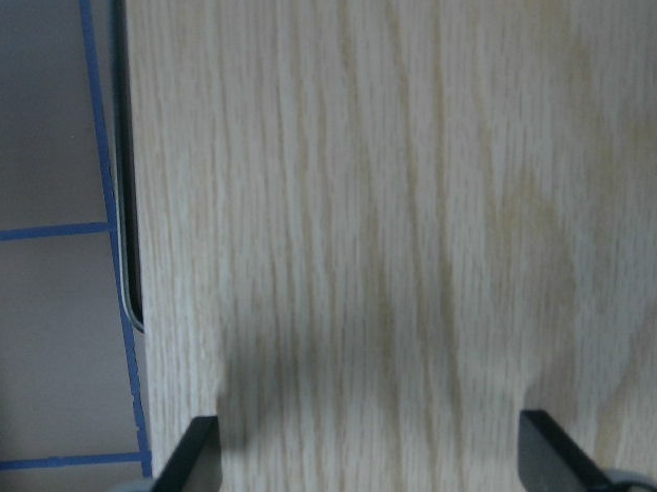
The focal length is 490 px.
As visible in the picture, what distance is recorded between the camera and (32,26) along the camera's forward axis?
1.507 ft

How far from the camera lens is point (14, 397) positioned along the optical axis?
1.619 ft

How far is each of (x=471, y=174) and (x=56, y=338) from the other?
1.565ft

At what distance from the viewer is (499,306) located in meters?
0.147

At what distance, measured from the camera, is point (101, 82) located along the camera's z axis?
18.18 inches

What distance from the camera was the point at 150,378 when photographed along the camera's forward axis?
15.5 cm

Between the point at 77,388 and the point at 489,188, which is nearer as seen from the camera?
the point at 489,188

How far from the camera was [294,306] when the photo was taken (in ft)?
0.496

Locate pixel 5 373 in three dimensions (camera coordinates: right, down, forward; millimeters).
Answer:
(-326, 129, 491)

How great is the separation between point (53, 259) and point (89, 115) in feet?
0.475

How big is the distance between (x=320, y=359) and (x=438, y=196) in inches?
2.42

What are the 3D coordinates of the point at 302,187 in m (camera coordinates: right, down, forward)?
(-0.008, -0.018, 0.149)

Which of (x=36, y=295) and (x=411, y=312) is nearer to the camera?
(x=411, y=312)

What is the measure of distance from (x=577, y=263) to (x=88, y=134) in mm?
456

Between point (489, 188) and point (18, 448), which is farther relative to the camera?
point (18, 448)

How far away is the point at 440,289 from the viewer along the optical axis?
0.485ft

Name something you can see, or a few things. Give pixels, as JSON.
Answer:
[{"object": "handle", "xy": [122, 152]}]

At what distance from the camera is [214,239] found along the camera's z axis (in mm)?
152
